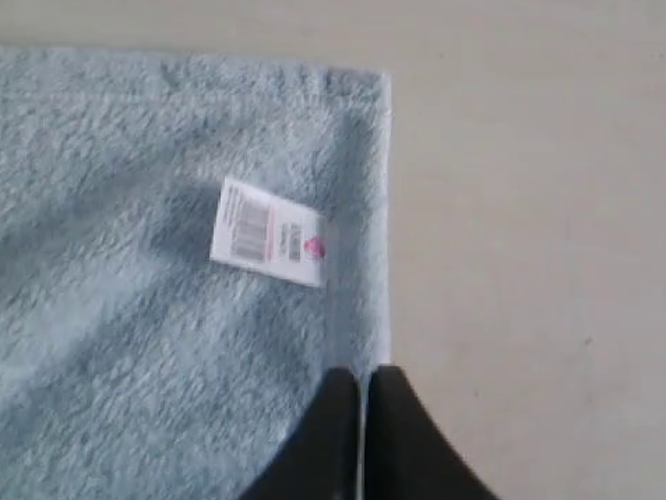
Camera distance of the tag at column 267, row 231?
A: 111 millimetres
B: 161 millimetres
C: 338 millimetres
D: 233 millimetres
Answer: D: 233 millimetres
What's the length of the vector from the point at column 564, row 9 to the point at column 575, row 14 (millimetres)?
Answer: 6 millimetres
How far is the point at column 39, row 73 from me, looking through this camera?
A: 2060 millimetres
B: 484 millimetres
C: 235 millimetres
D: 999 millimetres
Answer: C: 235 millimetres
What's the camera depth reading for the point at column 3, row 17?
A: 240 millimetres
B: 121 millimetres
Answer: A: 240 millimetres
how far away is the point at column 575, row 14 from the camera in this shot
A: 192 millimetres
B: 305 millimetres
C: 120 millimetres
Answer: B: 305 millimetres
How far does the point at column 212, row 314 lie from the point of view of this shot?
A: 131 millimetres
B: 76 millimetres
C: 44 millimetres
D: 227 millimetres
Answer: D: 227 millimetres
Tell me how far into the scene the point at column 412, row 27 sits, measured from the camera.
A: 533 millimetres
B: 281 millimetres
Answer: B: 281 millimetres
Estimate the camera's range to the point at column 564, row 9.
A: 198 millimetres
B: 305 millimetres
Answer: B: 305 millimetres
